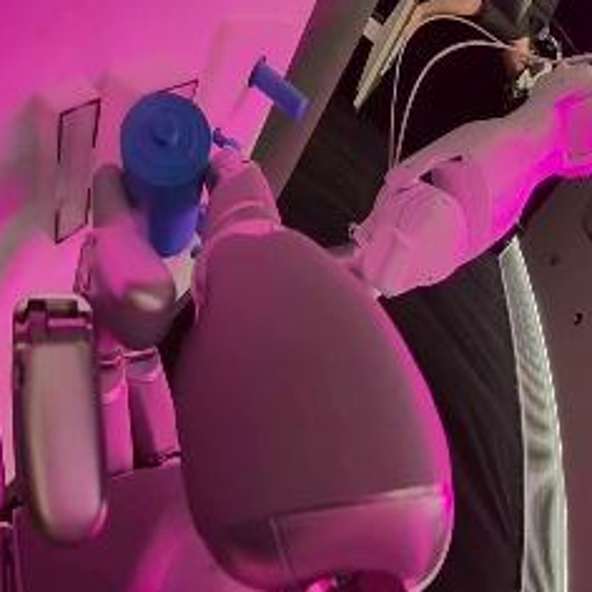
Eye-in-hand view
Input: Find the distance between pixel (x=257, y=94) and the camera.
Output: It's roughly 10.1 in from the lens.
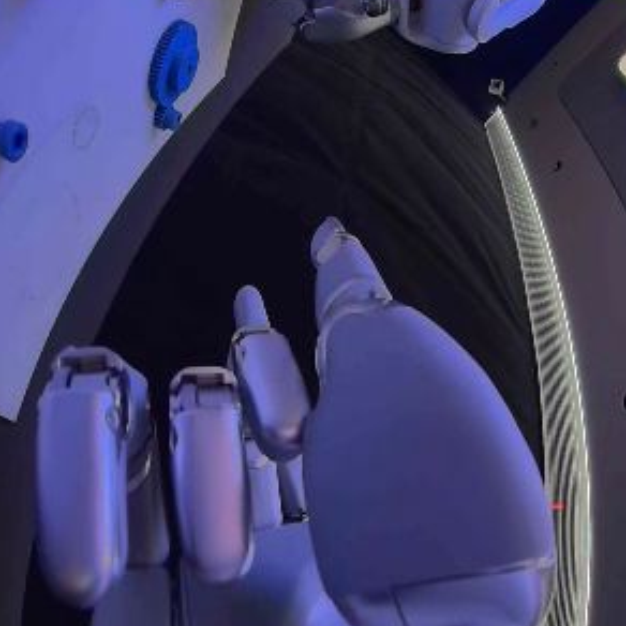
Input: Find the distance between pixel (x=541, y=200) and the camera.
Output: It's roughly 69.6 in from the lens.
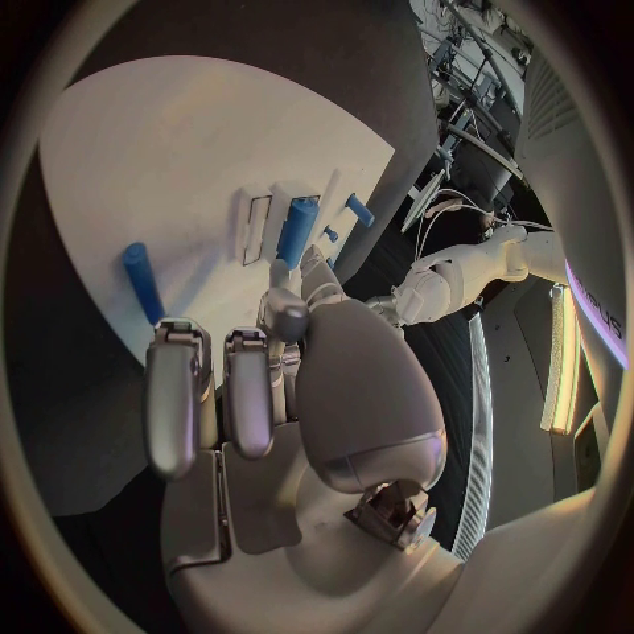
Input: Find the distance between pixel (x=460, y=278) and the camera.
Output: It's roughly 11.3 in from the lens.
